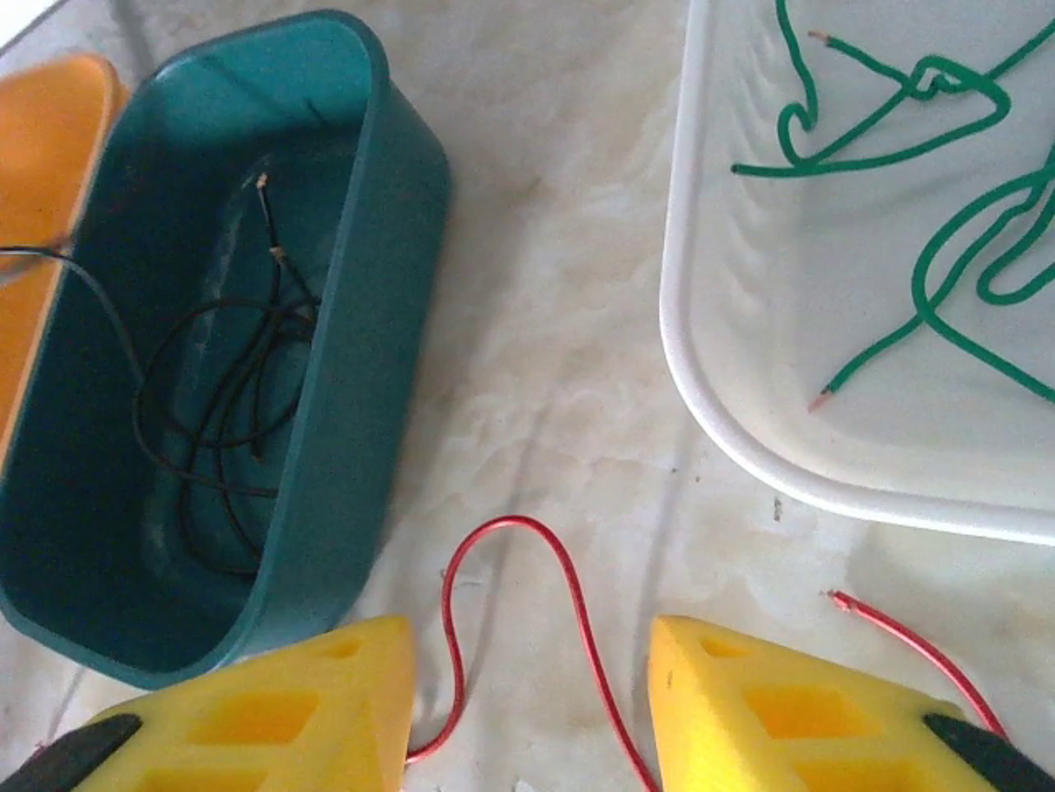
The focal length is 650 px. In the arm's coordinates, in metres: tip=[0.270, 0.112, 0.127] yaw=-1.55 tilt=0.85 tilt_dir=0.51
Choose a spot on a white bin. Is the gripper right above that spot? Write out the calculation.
White bin: at (693, 347)
Spot straight below the gripper: (710, 614)
Offset right in the picture ≈ 0.014 m (as if seen from straight overhead; perspective puts the point's pixel left of the landing spot)
Offset up in the picture ≈ 0.061 m
Picture right, in the arm's axes = (cos(yaw), sin(yaw)) = (cos(-1.55), sin(-1.55)) = (0.021, -1.000)
Picture up, in the arm's axes = (-sin(yaw), cos(yaw)) = (1.000, 0.021)
Move = offset right * picture right + offset up * picture up = 0.014 * (0.021, -1.000) + 0.061 * (1.000, 0.021) = (0.061, -0.013) m
New position = tip + move = (0.270, 0.112) + (0.061, -0.013) = (0.331, 0.099) m
Distance to move = sqrt(0.061^2 + (-0.013)^2) = 0.062 m
Lined up (within 0.02 m)? 0.062 >= 0.02, so no
